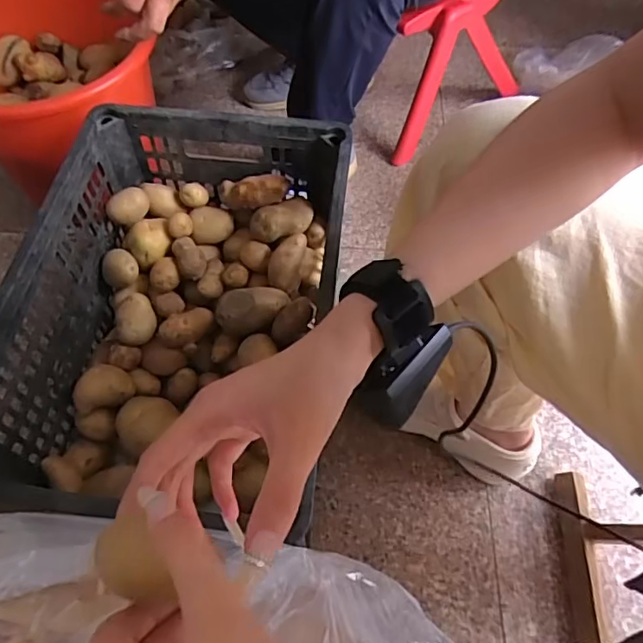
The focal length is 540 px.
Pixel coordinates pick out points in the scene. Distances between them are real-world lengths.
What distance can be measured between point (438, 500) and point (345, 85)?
56.4 centimetres

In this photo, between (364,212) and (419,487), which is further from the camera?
(364,212)

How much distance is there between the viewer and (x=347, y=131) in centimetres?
65.4

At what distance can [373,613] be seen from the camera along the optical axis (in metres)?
0.365

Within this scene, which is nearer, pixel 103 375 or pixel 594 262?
pixel 594 262

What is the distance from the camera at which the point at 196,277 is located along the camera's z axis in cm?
71.6

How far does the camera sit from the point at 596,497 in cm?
74.5

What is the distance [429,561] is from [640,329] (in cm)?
43.0

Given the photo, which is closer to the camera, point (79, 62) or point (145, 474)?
point (145, 474)

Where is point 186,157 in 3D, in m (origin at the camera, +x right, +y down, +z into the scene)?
(-0.186, -0.226, 0.722)

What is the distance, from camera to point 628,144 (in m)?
0.313

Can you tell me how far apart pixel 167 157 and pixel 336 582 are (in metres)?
0.582

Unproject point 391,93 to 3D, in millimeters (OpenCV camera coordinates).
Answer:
(151, -491, 1141)

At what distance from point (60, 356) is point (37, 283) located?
107 mm

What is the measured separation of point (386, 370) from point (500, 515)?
0.495 meters

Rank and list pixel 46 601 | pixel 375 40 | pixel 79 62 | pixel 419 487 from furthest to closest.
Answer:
pixel 79 62 > pixel 419 487 > pixel 375 40 > pixel 46 601

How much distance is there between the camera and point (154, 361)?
28.43 inches

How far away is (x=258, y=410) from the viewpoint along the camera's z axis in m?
0.266

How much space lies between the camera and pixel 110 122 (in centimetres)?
66.8

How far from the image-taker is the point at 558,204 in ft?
1.057

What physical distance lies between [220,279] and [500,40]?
0.981 metres

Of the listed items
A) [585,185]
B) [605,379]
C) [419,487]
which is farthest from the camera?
[419,487]

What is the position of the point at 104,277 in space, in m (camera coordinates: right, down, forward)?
(-0.297, -0.061, 0.725)
